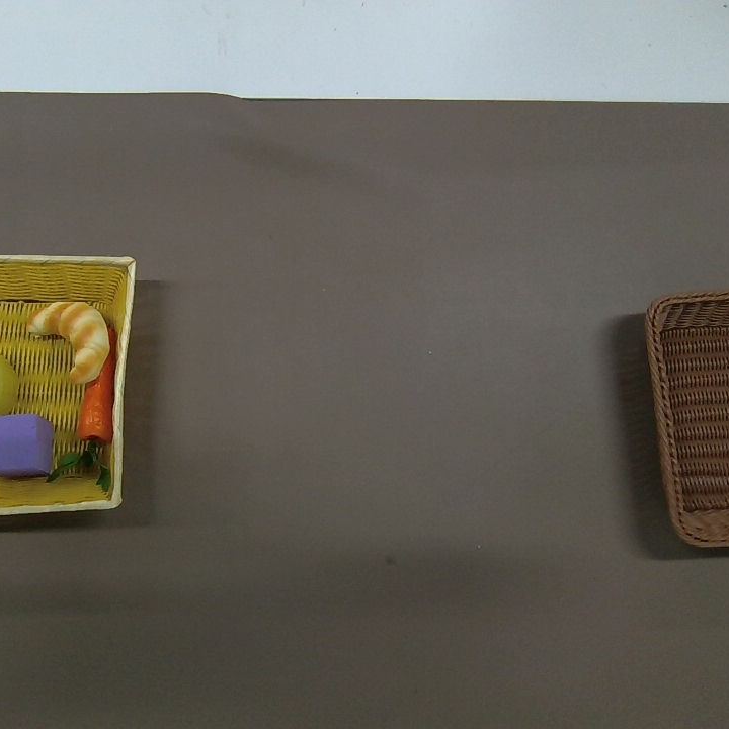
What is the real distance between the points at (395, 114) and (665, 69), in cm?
37.6
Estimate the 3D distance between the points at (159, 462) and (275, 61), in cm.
55.9
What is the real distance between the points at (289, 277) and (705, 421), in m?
0.548
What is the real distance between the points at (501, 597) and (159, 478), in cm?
44.4
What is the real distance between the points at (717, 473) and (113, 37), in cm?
96.1
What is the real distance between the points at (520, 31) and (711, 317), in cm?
45.9
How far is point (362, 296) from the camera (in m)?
0.895
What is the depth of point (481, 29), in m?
0.960
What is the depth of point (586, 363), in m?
0.887
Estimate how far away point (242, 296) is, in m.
0.895
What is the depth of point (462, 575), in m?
0.849
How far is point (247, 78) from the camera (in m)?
0.936
